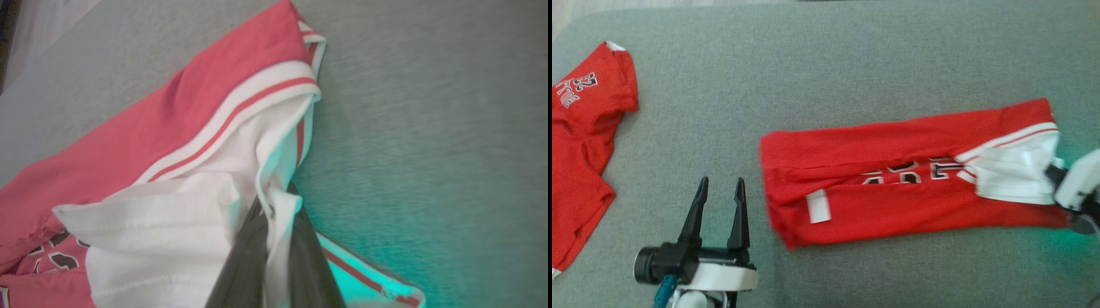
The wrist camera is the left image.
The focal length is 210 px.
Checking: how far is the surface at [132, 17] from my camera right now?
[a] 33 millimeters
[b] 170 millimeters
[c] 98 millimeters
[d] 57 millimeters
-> b
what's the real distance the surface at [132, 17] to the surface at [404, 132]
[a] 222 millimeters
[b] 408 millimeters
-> a
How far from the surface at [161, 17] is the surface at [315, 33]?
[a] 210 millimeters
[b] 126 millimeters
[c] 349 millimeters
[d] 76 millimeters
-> b
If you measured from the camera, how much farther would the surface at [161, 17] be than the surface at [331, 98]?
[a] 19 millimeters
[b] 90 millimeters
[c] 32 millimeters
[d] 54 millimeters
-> d
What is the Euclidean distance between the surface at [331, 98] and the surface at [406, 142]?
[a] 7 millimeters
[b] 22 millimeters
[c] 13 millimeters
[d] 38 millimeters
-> d
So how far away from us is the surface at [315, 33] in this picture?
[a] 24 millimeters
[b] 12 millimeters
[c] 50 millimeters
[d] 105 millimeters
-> d
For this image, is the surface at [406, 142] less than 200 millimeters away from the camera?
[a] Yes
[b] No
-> a
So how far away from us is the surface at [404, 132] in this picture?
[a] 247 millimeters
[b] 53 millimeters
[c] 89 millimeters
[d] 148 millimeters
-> c
